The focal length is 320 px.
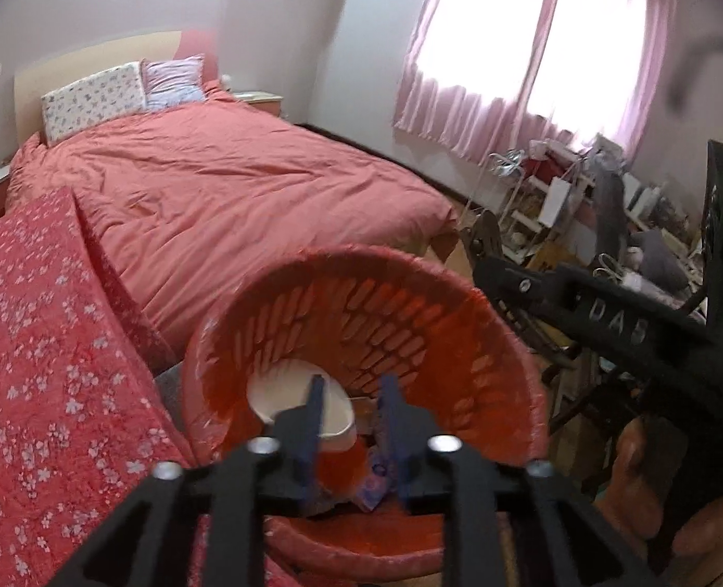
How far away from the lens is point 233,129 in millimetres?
1232

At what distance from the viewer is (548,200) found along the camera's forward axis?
1406mm

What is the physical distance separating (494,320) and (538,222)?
165.9 centimetres

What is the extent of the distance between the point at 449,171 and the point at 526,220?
805mm

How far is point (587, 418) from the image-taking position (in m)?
0.906

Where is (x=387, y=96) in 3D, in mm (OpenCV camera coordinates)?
(209, -1576, 2205)

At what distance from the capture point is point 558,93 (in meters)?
1.385

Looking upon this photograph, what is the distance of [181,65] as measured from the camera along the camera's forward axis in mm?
1411

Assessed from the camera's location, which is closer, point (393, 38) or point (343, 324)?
point (343, 324)

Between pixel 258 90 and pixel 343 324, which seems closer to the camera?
pixel 343 324

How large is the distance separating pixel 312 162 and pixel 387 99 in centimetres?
165.3

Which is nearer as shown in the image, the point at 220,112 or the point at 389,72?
the point at 220,112

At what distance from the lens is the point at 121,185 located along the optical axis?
746 mm

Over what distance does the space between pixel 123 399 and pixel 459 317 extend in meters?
0.281

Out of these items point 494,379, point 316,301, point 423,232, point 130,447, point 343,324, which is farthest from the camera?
point 423,232

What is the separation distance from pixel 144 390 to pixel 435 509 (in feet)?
0.567

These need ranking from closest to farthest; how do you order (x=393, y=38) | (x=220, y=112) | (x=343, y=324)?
1. (x=343, y=324)
2. (x=220, y=112)
3. (x=393, y=38)

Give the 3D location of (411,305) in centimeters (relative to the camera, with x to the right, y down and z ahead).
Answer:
(5.1, 1.2, 32.4)

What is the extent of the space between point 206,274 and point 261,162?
58.2 centimetres

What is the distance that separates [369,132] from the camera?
8.053ft

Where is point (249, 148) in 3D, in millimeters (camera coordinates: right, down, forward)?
(-418, -552, 1070)

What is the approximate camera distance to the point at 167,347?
457 mm

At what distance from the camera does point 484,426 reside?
26.0cm
